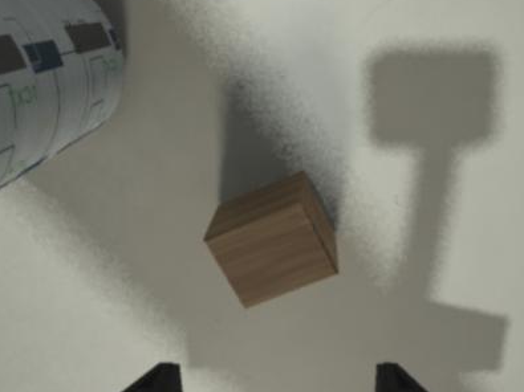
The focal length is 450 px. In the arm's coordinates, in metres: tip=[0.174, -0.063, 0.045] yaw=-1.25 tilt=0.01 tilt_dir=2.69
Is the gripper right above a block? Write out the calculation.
Block: pixel (272, 241)
Where the gripper would land: (289, 267)
Error right in the image ≈ -0.004 m
Error up in the image ≈ 0.031 m
Image right, in the arm's axes = (cos(yaw), sin(yaw)) = (cos(-1.25), sin(-1.25)) = (0.315, -0.949)
Image up, in the arm's axes = (-sin(yaw), cos(yaw)) = (0.949, 0.315)
Move = error right × image right + error up × image up = -0.004 × (0.315, -0.949) + 0.031 × (0.949, 0.315) = (0.028, 0.014) m
Goal = tip + move = (0.174, -0.063) + (0.028, 0.014) = (0.202, -0.049) m
Distance to move = √(0.028² + 0.014²) = 0.031 m
Lined up (within 0.02 m)? 0.031 ≥ 0.02, so no
